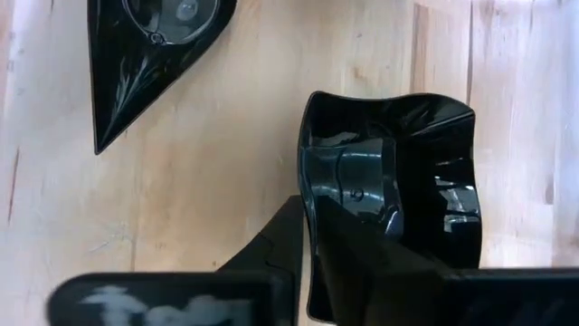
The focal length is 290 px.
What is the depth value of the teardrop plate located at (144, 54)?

About 106 mm

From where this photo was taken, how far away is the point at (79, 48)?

About 111 mm

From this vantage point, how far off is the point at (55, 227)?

About 108 mm

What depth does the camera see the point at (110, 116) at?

About 95 mm

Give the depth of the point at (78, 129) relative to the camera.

About 111 mm

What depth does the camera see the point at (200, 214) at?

About 126 mm

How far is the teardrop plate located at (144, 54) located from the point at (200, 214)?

About 66 mm

